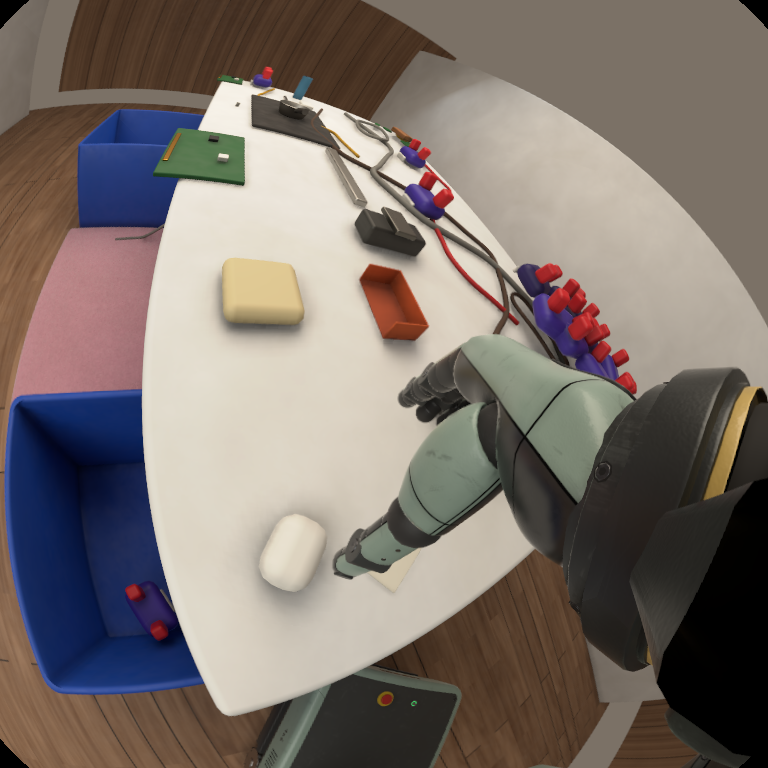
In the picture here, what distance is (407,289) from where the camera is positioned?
0.485m

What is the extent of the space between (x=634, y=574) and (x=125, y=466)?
3.542 ft

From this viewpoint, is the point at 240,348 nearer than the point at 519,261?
Yes

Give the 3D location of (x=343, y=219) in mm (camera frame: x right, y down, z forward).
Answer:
(-82, -332, 573)

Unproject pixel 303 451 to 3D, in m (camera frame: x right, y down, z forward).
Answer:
(-0.079, 0.066, 0.299)

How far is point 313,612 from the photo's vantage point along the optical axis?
8.66 inches

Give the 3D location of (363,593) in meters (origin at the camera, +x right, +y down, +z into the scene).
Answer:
(-0.019, 0.197, 0.252)

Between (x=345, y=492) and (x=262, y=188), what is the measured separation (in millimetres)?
556

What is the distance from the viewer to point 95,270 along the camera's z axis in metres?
0.854

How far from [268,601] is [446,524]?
211mm

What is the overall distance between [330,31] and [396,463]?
4994 millimetres

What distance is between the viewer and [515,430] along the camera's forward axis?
70 mm

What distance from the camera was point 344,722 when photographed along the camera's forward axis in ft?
1.469

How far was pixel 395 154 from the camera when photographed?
3.782 feet

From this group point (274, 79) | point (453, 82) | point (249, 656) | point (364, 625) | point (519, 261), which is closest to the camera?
point (249, 656)

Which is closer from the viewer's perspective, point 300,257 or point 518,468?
point 518,468

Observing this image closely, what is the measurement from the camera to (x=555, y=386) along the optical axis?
0.224 feet

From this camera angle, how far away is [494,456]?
0.083 meters

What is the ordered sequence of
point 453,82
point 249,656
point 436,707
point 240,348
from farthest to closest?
point 453,82 > point 436,707 > point 240,348 > point 249,656

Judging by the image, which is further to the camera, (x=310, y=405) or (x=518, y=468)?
(x=310, y=405)

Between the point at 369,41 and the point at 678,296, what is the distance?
4.686 m

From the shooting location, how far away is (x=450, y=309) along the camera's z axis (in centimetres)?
59.9

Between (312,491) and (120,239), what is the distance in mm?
1533
